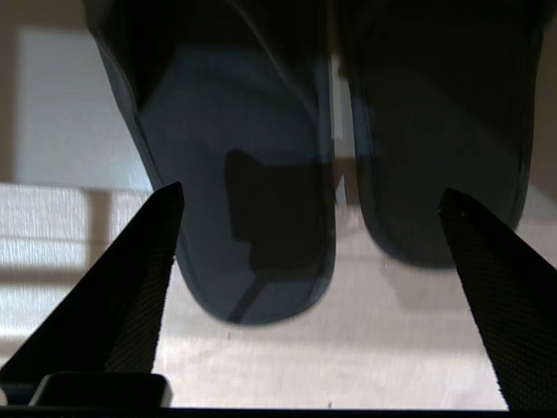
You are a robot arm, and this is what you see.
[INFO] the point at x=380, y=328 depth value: 0.277 m
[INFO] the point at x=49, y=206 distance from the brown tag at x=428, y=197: brown tag not visible
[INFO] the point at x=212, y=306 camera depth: 0.185 m
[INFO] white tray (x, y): not visible
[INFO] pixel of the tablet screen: tablet screen not found
